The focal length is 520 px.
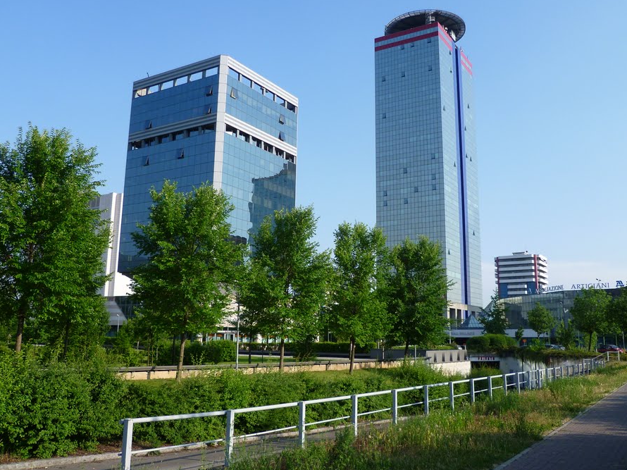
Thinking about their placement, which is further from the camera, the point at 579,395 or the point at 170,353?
the point at 170,353

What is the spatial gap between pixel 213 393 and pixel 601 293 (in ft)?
188

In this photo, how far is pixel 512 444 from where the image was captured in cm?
1067

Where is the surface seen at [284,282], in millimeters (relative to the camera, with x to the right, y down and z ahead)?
(-1672, 2767, 30617)

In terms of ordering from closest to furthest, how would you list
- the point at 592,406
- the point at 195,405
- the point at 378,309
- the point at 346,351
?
the point at 195,405, the point at 592,406, the point at 378,309, the point at 346,351

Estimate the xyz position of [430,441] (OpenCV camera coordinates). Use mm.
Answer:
(2336, 4111, 10491)

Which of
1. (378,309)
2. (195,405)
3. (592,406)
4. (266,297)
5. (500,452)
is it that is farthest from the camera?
(378,309)

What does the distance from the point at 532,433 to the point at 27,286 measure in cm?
1732

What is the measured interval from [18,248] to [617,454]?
1943 centimetres

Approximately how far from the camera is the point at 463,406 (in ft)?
53.4

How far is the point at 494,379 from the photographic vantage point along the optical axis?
27571mm

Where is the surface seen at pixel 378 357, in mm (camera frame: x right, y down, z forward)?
(6170, 11611, 49689)

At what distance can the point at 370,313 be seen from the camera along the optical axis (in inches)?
1347

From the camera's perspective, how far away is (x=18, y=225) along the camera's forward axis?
18933 mm

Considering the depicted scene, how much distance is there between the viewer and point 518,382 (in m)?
20.8

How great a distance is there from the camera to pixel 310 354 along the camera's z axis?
154 ft

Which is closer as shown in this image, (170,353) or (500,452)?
(500,452)

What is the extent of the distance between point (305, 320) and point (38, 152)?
16.4 meters

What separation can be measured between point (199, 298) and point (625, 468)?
17416mm

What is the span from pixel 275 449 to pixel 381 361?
96.6ft

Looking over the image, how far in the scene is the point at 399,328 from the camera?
40477 mm

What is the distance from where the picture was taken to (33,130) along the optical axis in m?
21.4

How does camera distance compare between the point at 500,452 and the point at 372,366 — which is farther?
the point at 372,366
